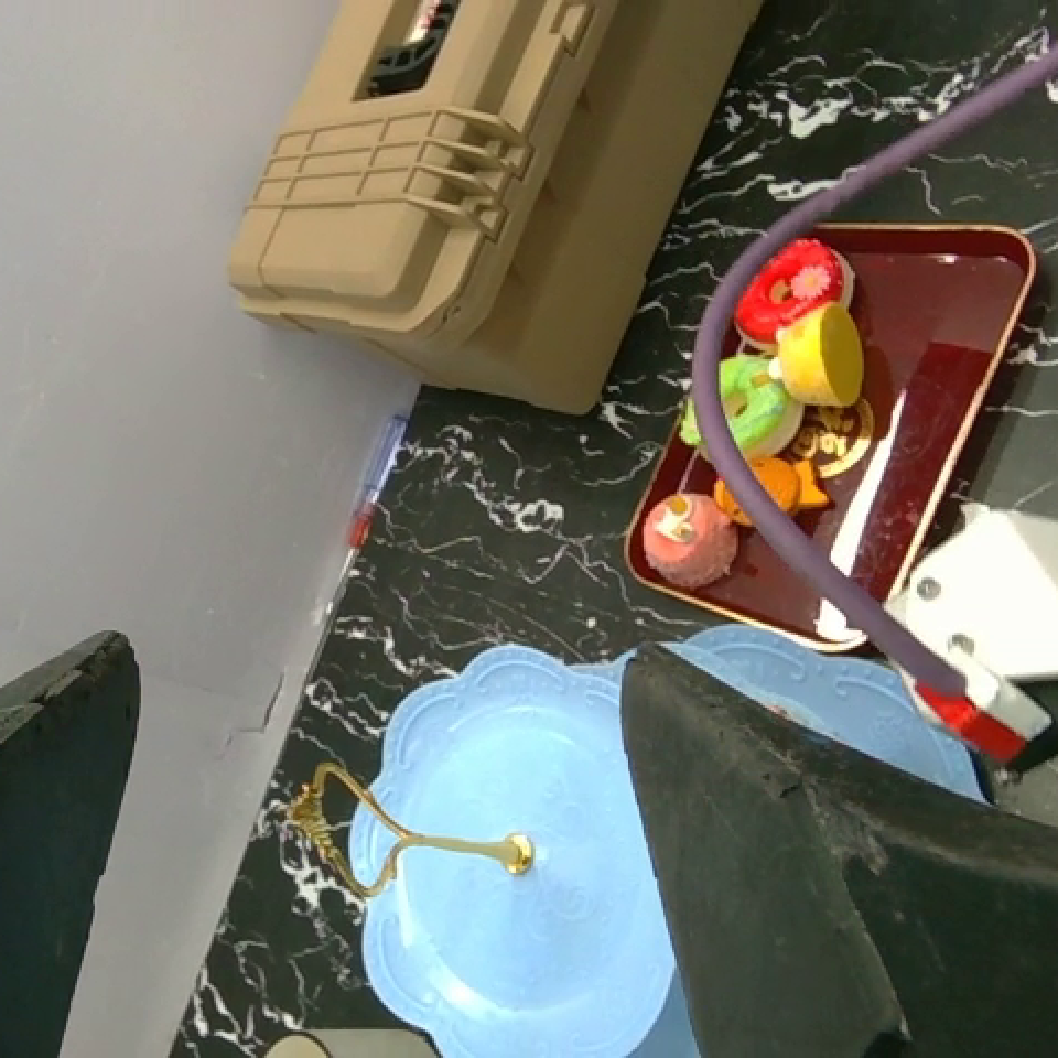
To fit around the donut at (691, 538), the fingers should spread 5.2 cm.
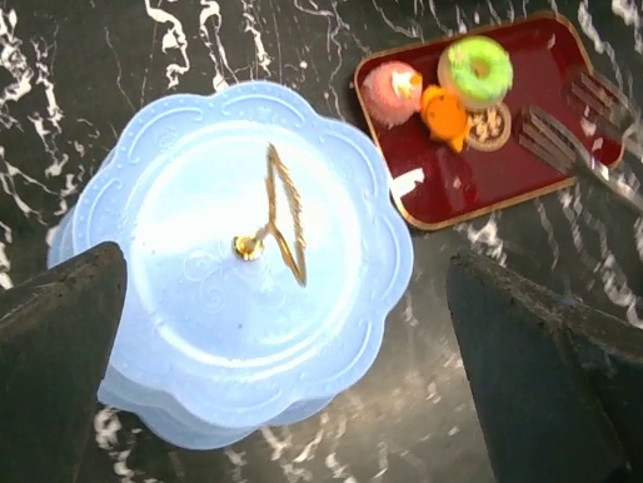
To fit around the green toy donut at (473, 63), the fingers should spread 6.7 cm.
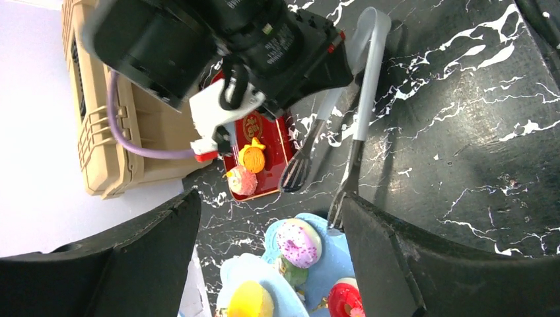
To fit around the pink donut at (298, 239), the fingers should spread 6.7 cm.
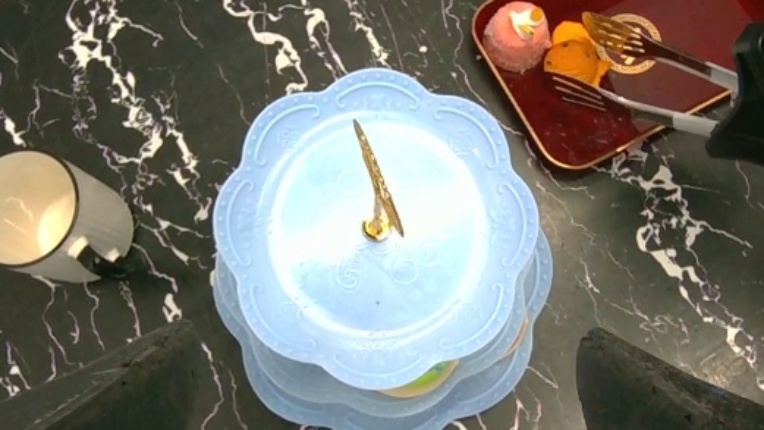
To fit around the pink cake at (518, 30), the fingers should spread 5.3 cm.
